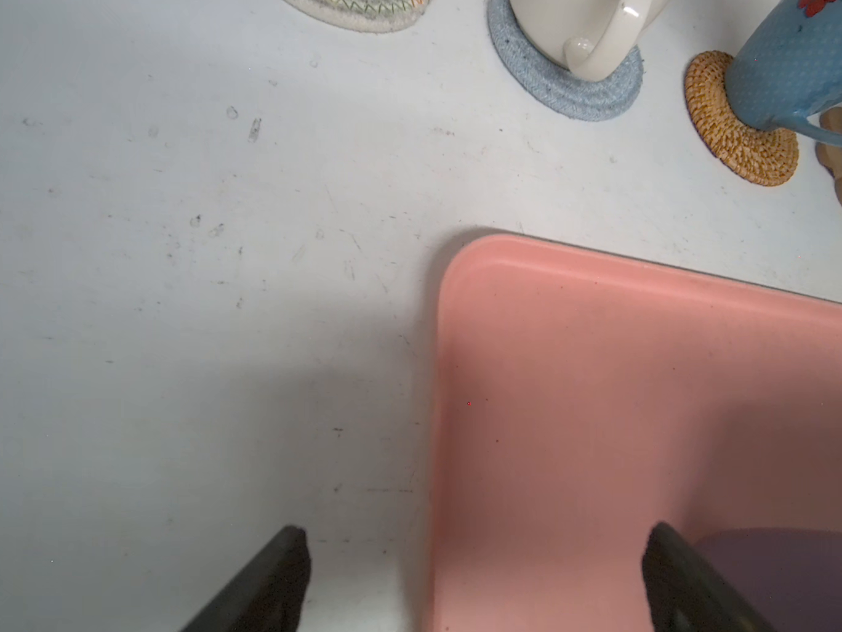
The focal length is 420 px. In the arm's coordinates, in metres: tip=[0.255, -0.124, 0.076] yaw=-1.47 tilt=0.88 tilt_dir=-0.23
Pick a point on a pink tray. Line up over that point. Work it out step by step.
Pink tray: at (642, 393)
Going straight down, the gripper lands at: (406, 514)
Error right in the image ≈ 0.113 m
Error up in the image ≈ 0.047 m
Image right, in the arm's axes = (cos(yaw), sin(yaw)) = (cos(-1.47), sin(-1.47)) = (0.101, -0.995)
Image up, in the arm's axes = (-sin(yaw), cos(yaw)) = (0.995, 0.101)
Move = error right × image right + error up × image up = 0.113 × (0.101, -0.995) + 0.047 × (0.995, 0.101) = (0.058, -0.108) m
New position = tip + move = (0.255, -0.124) + (0.058, -0.108) = (0.313, -0.232) m
Distance to move = √(0.058² + (-0.108)²) = 0.123 m
Lined up before the move (within 0.02 m)? 0.123 ≥ 0.02, so no
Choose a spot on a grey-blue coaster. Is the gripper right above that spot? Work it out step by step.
Grey-blue coaster: at (584, 100)
Going straight down, the gripper lands at: (406, 514)
Error right in the image ≈ 0.093 m
Error up in the image ≈ 0.207 m
Image right, in the arm's axes = (cos(yaw), sin(yaw)) = (cos(-1.47), sin(-1.47)) = (0.101, -0.995)
Image up, in the arm's axes = (-sin(yaw), cos(yaw)) = (0.995, 0.101)
Move = error right × image right + error up × image up = 0.093 × (0.101, -0.995) + 0.207 × (0.995, 0.101) = (0.215, -0.072) m
New position = tip + move = (0.255, -0.124) + (0.215, -0.072) = (0.470, -0.196) m
Distance to move = √(0.215² + (-0.072)²) = 0.227 m
Lined up (within 0.02 m)? 0.227 ≥ 0.02, so no
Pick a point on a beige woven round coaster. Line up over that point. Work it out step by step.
Beige woven round coaster: at (761, 156)
Going straight down, the gripper lands at: (406, 514)
Error right in the image ≈ 0.242 m
Error up in the image ≈ 0.211 m
Image right, in the arm's axes = (cos(yaw), sin(yaw)) = (cos(-1.47), sin(-1.47)) = (0.101, -0.995)
Image up, in the arm's axes = (-sin(yaw), cos(yaw)) = (0.995, 0.101)
Move = error right × image right + error up × image up = 0.242 × (0.101, -0.995) + 0.211 × (0.995, 0.101) = (0.234, -0.219) m
New position = tip + move = (0.255, -0.124) + (0.234, -0.219) = (0.489, -0.343) m
Distance to move = √(0.234² + (-0.219)²) = 0.320 m
Lined up before the move (within 0.02 m)? 0.320 ≥ 0.02, so no
